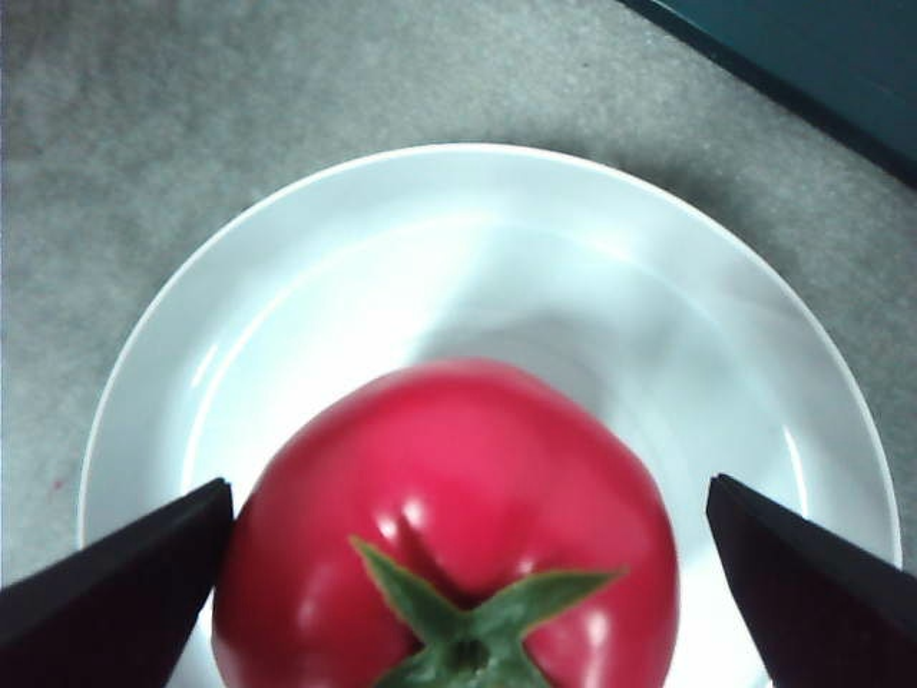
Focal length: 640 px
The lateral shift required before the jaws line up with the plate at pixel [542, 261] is 1.6cm right.
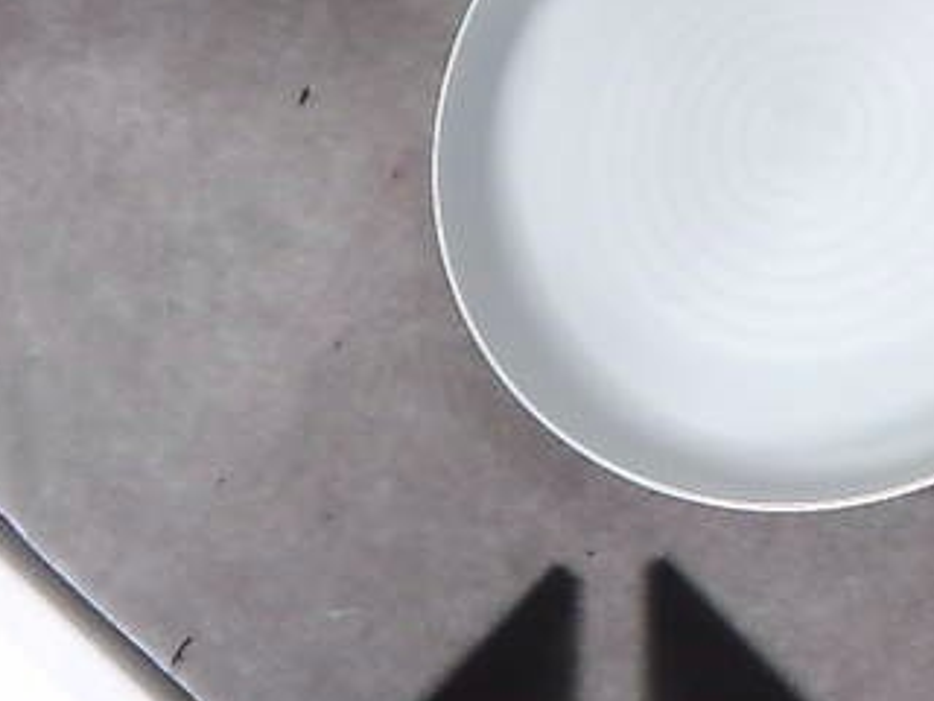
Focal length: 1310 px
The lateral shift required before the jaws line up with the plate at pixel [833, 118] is 5.4cm right.
